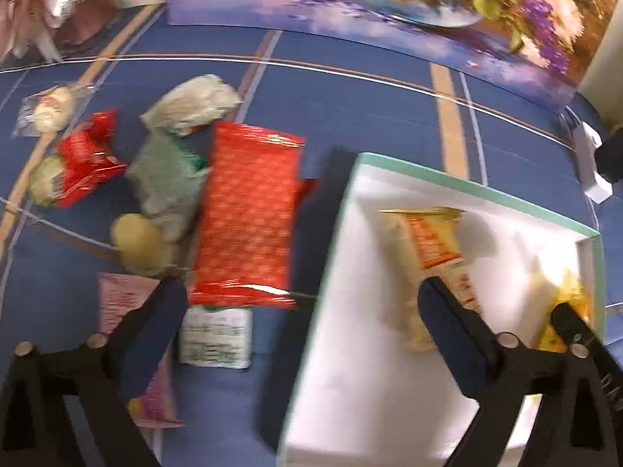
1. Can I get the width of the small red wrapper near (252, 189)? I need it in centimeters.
5.6 centimeters
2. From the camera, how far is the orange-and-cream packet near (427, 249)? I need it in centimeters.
17.1 centimeters
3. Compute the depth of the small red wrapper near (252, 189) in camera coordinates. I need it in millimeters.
184 millimeters
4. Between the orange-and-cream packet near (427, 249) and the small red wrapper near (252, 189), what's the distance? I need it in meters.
0.118 meters
